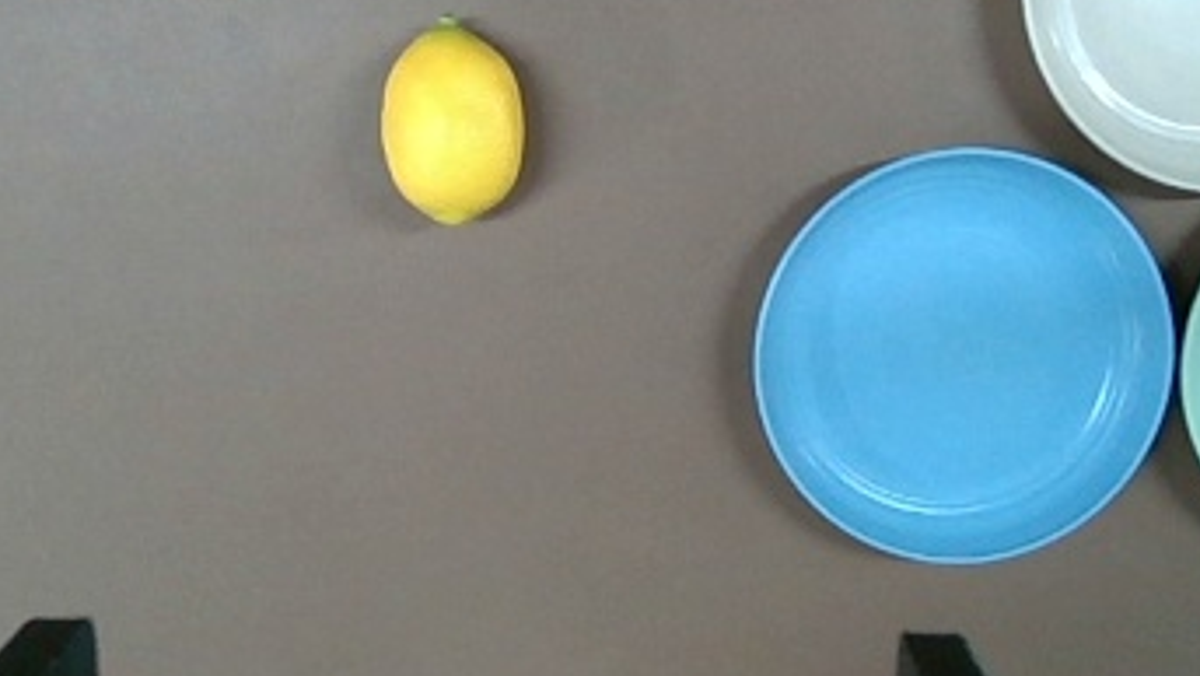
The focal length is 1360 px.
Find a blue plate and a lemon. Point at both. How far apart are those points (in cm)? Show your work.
Blue plate: pixel (967, 320), depth ≈ 64.8 cm
Lemon: pixel (453, 120), depth ≈ 58.4 cm
Gap across the image ≈ 25.7 cm
Depth gap = 64.8 − 58.4 = 6.4 cm
Total distance = √(gap across the image² + depth gap²) = √(25.7² + 6.4²) = 26.5 cm
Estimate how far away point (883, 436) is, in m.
0.654
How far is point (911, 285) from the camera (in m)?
0.647
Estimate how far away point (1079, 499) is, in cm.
64.5
